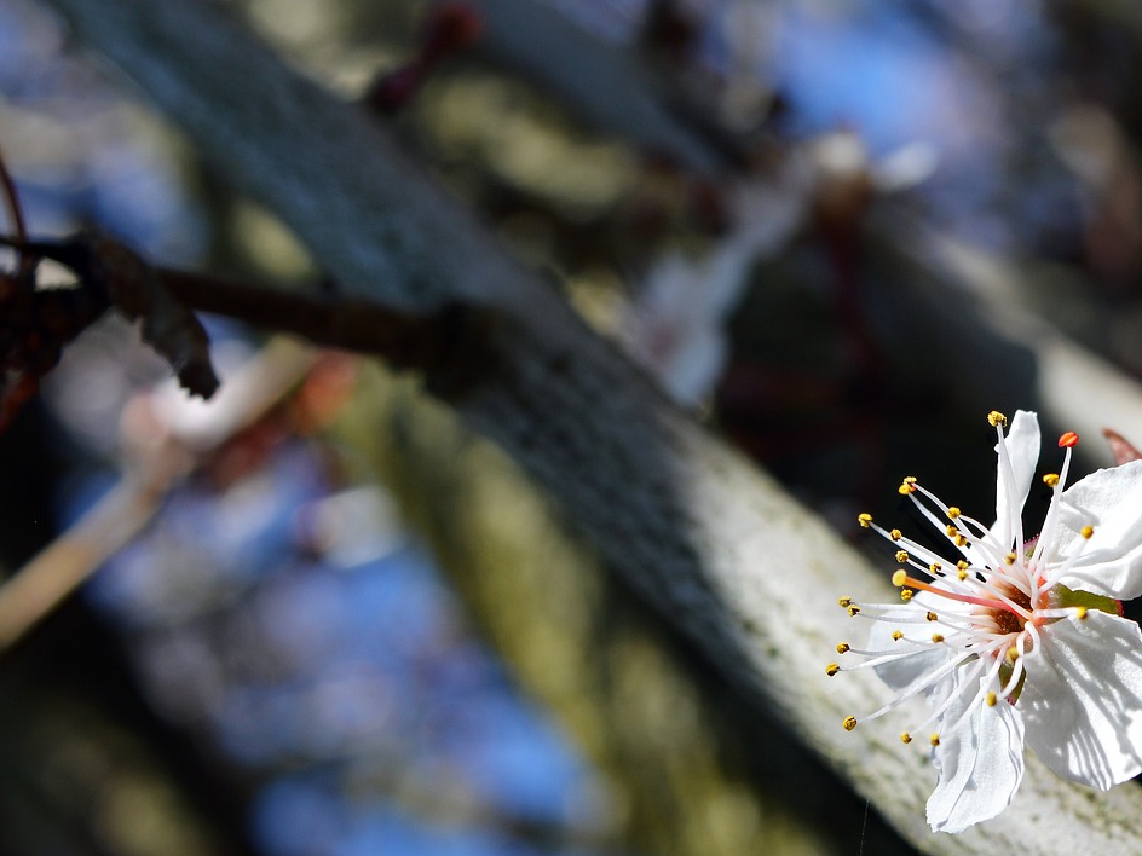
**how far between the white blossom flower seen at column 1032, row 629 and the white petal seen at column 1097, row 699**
0.7 centimeters

